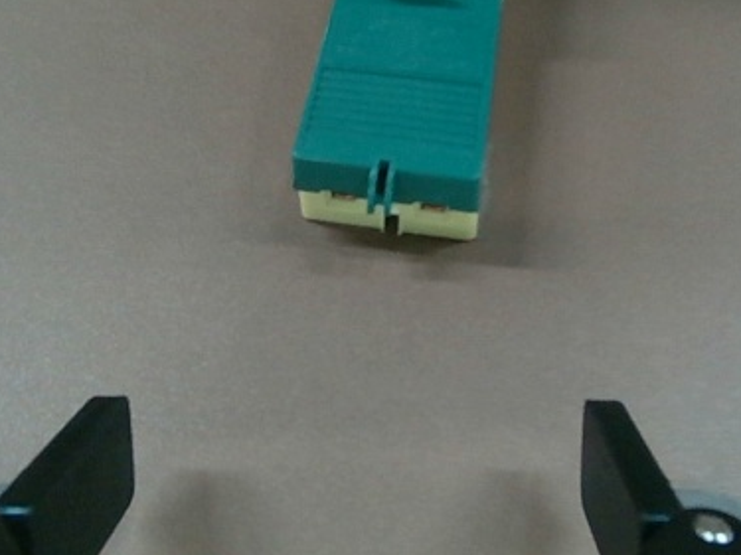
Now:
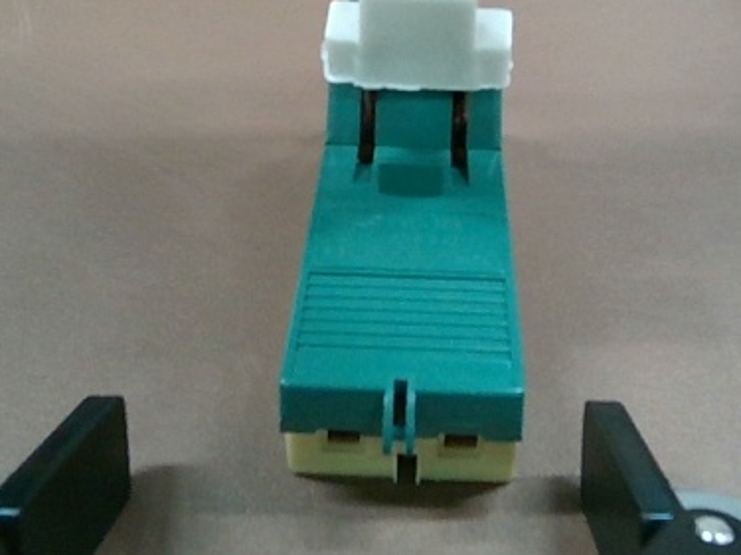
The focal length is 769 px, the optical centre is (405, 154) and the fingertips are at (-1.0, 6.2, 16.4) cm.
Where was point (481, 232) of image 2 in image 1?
[471, 41]
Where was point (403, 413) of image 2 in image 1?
[384, 185]
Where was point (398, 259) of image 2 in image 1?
[396, 61]
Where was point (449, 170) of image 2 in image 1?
out of view
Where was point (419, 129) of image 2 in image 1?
out of view
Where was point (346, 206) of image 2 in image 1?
[360, 10]
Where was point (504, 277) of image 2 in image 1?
[482, 82]
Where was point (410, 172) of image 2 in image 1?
out of view
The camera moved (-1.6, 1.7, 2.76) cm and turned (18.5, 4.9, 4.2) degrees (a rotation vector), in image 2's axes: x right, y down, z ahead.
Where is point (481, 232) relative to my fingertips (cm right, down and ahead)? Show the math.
In image 1: (471, 41)
Lens distortion: small
Without the rotation = (471, 41) rotated by (-18.5, -4.9, -4.2) degrees = (405, 289)
Parallax in x = 405 - 481 = -76 px
Pixels from centre = 405 - 405 = 0 px
Depth = (focal length * move right - pixels from centre * move ahead) / parallax = (769 * (-1.6) - 0 * 2.76) / (-76) = (-1230.4 - 0) / (-76) = -1230.4 / (-76) = 16.2 cm
Right of the camera = (x - centre x) * depth / focal length = (481 - 405) * 16.2 / 769 = 1.6 cm
Down from the camera = (y - centre y) * depth / focal length = (232 - 154) * 16.2 / 769 = 1.6 cm
Offset = (right, down, depth) - fingertips = (1.6, 1.6, 16.2) - (-1.0, 6.2, 16.4) = (2.6, -4.6, -0.2) cm
Between the fingers? no
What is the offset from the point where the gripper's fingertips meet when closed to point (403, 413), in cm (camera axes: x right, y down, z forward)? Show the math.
In image 1: (384, 185)
Lens distortion: small
Without the rotation = (384, 185) rotated by (-18.5, -4.9, -4.2) degrees = (326, 451)
Parallax in x = 326 - 403 = -77 px
Pixels from centre = 326 - 405 = -79 px
Depth = (focal length * move right - pixels from centre * move ahead) / parallax = (769 * (-1.6) - (-79) * 2.76) / (-77) = (-1230.4 - (-218.04)) / (-77) = -1012.36 / (-77) = 13.1 cm
Right of the camera = (x - centre x) * depth / focal length = (403 - 405) * 13.1 / 769 = 0.0 cm
Down from the camera = (y - centre y) * depth / focal length = (413 - 154) * 13.1 / 769 = 4.4 cm
Offset = (right, down, depth) - fingertips = (0.0, 4.4, 13.1) - (-1.0, 6.2, 16.4) = (1.0, -1.8, -3.3) cm
Between the fingers? no
